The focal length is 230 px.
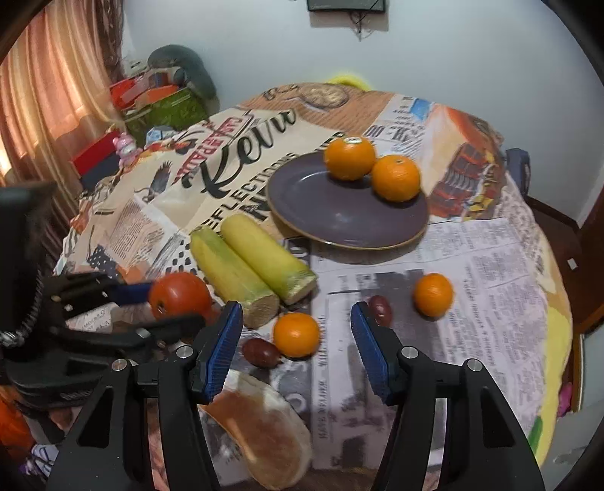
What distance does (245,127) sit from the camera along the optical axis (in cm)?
43.2

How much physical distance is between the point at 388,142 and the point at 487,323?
33.6cm

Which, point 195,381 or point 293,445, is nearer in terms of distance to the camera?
point 195,381

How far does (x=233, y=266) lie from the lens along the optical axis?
18.3 centimetres

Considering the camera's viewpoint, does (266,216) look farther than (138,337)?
Yes

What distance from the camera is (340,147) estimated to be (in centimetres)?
25.9

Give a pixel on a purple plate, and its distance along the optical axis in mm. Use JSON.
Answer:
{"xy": [340, 215], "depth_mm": 252}

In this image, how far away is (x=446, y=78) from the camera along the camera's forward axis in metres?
0.780

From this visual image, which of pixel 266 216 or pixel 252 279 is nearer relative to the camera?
pixel 252 279

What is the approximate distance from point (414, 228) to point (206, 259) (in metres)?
0.205

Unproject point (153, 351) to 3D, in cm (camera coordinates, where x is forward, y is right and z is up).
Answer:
(10.7, -8.2, -5.8)

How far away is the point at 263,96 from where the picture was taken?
0.503 m

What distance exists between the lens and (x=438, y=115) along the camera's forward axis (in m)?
0.392

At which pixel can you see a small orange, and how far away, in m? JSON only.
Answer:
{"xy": [296, 334], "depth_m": 0.148}

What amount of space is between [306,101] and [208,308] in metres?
0.496

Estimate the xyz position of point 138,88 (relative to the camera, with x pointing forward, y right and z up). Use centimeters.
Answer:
(98.0, -101.5, 105.2)

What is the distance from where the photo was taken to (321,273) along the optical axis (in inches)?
8.23

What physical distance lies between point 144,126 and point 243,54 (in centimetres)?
77.7

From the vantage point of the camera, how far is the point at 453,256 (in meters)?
0.207
